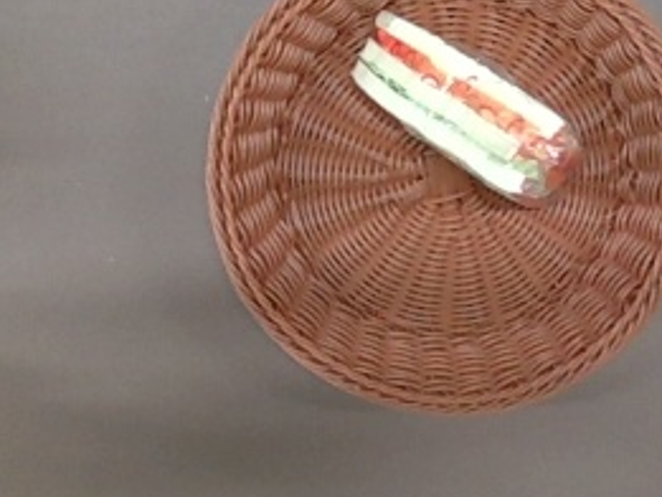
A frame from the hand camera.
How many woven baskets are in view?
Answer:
One
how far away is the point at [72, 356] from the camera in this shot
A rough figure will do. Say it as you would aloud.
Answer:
Six hundred eighty-four millimetres
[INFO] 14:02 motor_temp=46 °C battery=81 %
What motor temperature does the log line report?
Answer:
46 °C
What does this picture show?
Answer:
A wrapped sandwich-like item with white, red and green layers lies in a round brown woven basket on a plain grey surface.
